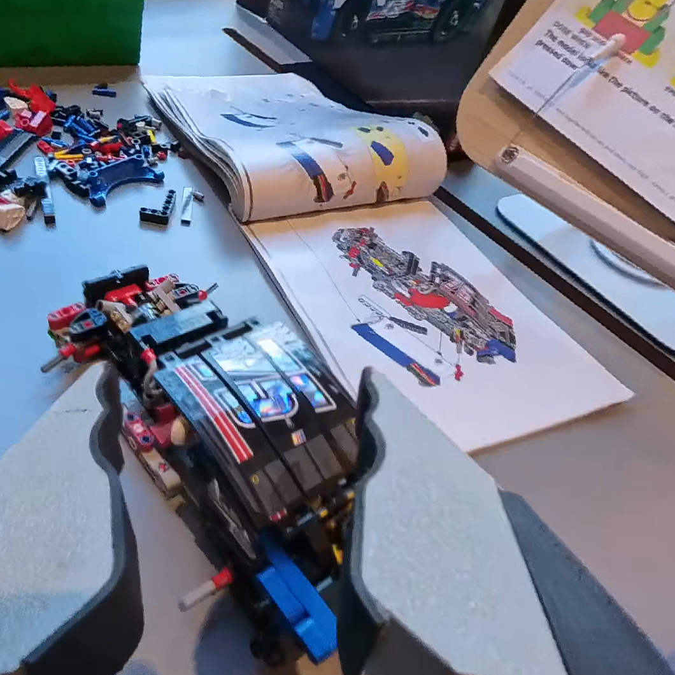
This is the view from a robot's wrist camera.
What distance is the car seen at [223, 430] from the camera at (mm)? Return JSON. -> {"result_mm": 205}
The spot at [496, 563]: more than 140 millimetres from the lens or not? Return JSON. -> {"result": false}
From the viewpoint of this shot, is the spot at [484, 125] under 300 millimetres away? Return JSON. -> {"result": false}
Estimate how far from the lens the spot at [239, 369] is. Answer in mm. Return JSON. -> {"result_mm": 230}
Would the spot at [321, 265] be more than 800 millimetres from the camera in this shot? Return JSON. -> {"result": false}
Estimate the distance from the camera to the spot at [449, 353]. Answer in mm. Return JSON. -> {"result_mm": 383}
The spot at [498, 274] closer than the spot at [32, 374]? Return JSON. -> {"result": false}
